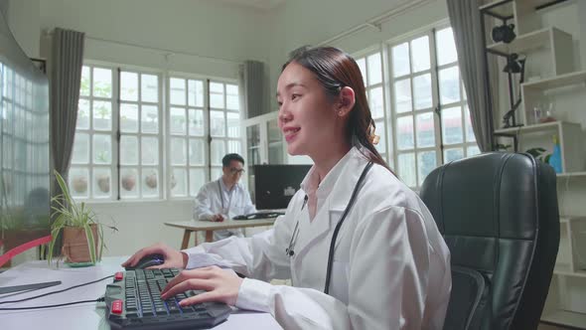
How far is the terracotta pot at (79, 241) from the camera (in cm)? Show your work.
Endpoints: (80, 227), (80, 263)
Real size ≈ 11.4 cm
Apparent size = 263 - 227 = 36 px
Focal length ≈ 420 px
Distance = focal length * real size / apparent size = 420 * 11.4 / 36 = 133.0 cm
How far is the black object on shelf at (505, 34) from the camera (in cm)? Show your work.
Endpoints: (491, 34), (515, 34)
Real size ≈ 18.1 cm
Apparent size = 515 - 491 = 24 px
Distance = focal length * real size / apparent size = 420 * 18.1 / 24 = 316.8 cm
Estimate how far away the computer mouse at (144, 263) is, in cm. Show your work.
Endpoints: (125, 267), (164, 258)
Real size ≈ 11.1 cm
Apparent size = sqrt((164 - 125)^2 + (267 - 258)^2) = 40 px
Distance = focal length * real size / apparent size = 420 * 11.1 / 40 = 116.5 cm
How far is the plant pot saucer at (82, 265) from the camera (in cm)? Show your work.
Endpoints: (65, 265), (95, 264)
Real size ≈ 9.5 cm
Apparent size = sqrt((95 - 65)^2 + (265 - 264)^2) = 30 px
Distance = focal length * real size / apparent size = 420 * 9.5 / 30 = 133.0 cm
